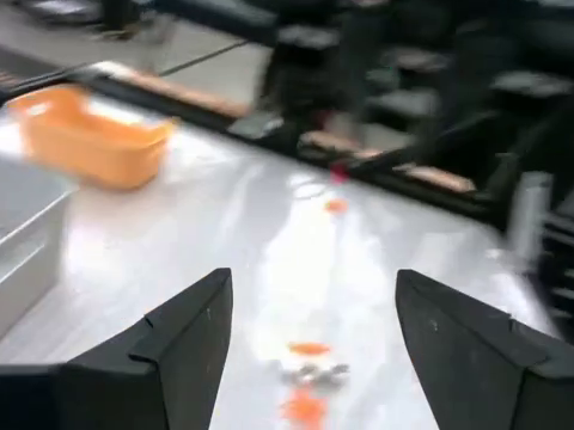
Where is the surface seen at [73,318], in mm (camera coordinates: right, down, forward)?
(-155, 75, 277)

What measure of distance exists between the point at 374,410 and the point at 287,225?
228mm

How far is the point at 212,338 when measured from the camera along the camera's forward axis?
83 millimetres

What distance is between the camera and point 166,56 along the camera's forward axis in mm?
3752

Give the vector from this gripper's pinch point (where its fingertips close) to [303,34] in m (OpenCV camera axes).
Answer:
(0.003, -0.144, 0.155)

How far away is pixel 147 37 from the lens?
13.472ft

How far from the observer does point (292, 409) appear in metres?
0.268

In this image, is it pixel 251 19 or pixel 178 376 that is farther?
pixel 251 19

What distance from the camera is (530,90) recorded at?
0.762ft

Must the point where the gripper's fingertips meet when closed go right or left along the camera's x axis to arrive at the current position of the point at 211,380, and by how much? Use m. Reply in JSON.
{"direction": "left", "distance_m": 0.025}

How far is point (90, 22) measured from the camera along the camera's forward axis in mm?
3749

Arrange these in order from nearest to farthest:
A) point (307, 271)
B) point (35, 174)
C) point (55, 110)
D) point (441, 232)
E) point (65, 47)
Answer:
point (35, 174), point (307, 271), point (55, 110), point (441, 232), point (65, 47)

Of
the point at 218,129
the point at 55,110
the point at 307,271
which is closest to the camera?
the point at 307,271

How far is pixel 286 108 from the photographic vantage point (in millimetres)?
592

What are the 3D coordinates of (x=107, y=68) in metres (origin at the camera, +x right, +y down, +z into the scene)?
(-0.322, -0.262, 0.686)

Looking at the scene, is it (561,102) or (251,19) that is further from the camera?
(251,19)

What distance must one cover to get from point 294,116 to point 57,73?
0.381 meters

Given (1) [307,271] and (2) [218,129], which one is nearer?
(1) [307,271]

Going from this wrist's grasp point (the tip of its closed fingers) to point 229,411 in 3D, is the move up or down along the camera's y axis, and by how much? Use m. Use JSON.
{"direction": "down", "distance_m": 0.110}

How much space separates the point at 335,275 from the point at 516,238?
313 mm

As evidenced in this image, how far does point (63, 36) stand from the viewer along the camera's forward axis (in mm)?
3455

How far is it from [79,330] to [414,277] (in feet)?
0.843

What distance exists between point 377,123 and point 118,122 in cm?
60.9

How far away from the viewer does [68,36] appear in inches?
137.26

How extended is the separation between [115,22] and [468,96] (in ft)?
14.452

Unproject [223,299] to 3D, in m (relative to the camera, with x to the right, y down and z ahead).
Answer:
(-0.015, 0.020, 0.090)

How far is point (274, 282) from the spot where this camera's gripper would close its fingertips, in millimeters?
266
